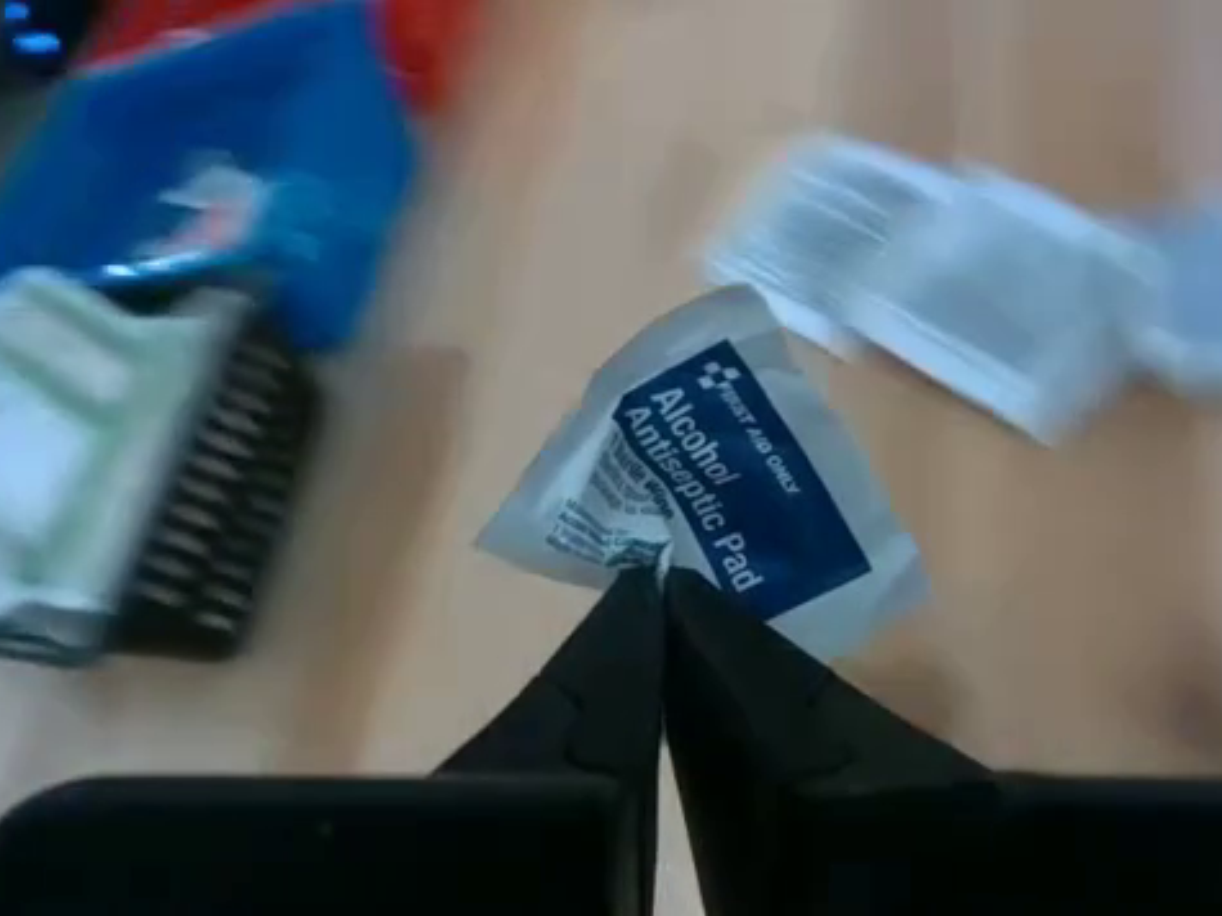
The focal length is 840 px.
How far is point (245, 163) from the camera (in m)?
0.339
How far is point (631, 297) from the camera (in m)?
0.235
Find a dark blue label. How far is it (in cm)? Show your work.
Position in the image: (703, 430)
Edge pixels: (667, 371), (808, 598)
Span in the image = sqrt((808 - 667)^2 + (598 - 371)^2) = 267 px
Physical span: about 3.6 cm
Distance = focal length * physical span / span in the image = 840 * 3.6 / 267 = 11.3 cm
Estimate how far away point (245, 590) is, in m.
0.225
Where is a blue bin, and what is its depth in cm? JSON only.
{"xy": [217, 155], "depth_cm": 33.9}
